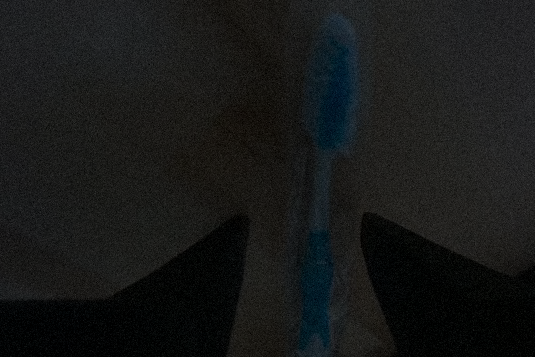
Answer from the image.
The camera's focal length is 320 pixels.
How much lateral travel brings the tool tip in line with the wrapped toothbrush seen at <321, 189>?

0.2 centimetres right

